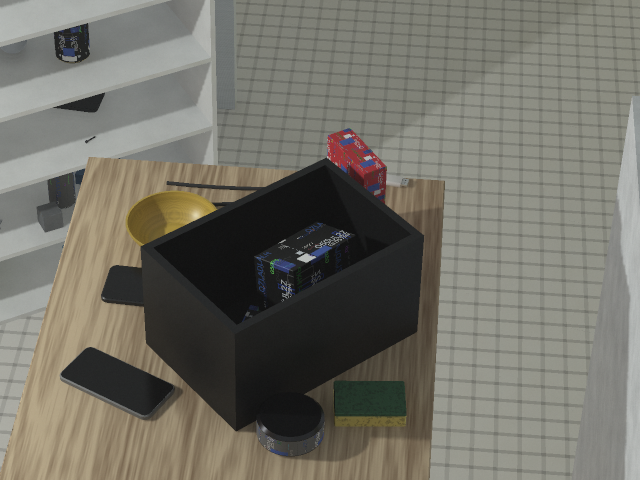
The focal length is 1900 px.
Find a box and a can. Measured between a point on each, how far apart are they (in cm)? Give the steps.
Box: pixel (302, 262), depth ≈ 239.1 cm
Can: pixel (290, 424), depth ≈ 235.4 cm
Offset in the image plane ≈ 20.1 cm
Depth offset = 239.1 - 235.4 = 3.7 cm
Total distance = sqrt(offset in the image plane^2 + depth offset^2) = sqrt(20.1^2 + 3.7^2) = 20.4 cm
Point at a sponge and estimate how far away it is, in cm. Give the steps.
Location: (369, 403)
Opposite edges: (334, 404), (405, 404)
Size in pixels = 405 - 334 = 71 px
Physical size ≈ 9.0 cm
Distance = focal length * physical size / size in pixels = 1900 * 9.0 / 71 = 240.8 cm
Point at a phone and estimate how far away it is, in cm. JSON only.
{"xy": [117, 383], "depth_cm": 243.9}
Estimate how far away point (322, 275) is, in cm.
242.0
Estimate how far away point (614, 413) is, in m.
2.611
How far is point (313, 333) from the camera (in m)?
2.383
